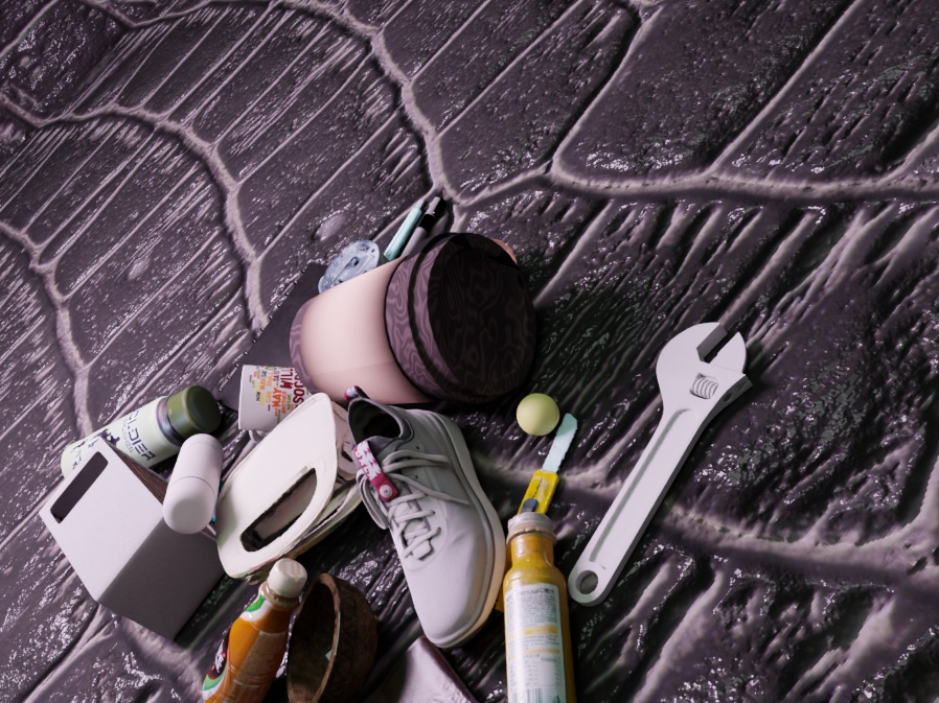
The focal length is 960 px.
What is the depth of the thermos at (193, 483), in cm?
105.9
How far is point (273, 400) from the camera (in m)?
1.07
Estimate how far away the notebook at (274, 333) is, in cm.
123.9
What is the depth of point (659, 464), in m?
0.81
